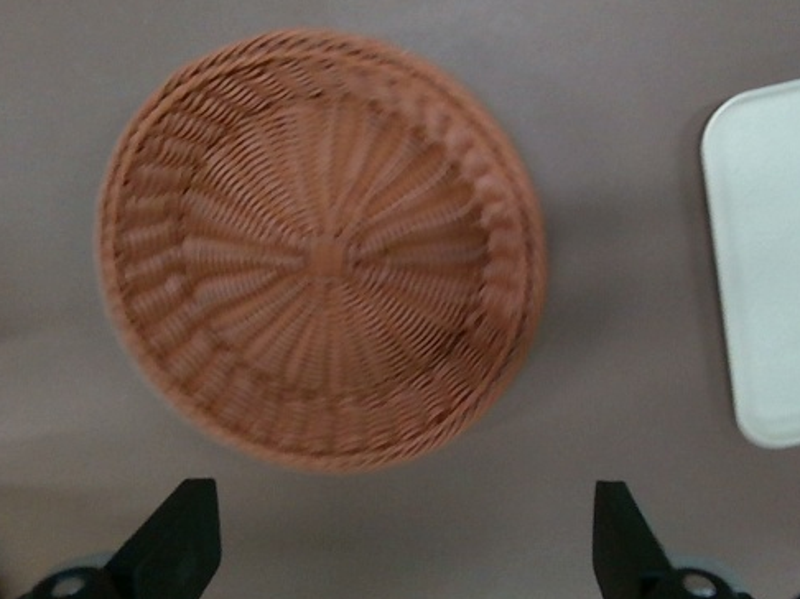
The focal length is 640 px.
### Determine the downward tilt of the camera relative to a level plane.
72 deg

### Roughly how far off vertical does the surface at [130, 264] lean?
31 deg

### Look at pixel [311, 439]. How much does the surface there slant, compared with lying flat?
58 deg

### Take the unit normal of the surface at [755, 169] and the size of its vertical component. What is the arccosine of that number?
1 deg

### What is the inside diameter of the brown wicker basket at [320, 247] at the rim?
10.7in

